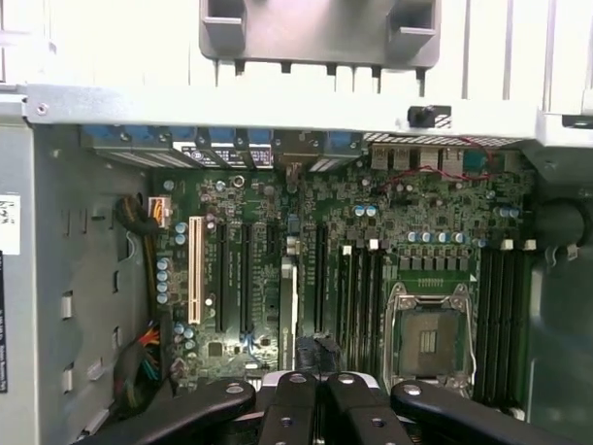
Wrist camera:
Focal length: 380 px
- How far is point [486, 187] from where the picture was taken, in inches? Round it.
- 13 inches or so.
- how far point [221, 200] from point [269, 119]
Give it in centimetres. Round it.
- Best guess: 16 centimetres.
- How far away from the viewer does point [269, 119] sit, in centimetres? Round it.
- I'd estimate 17 centimetres.
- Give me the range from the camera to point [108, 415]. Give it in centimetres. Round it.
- It's 23 centimetres away.
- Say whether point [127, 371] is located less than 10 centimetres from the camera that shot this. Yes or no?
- No
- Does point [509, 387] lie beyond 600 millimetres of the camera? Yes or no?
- No
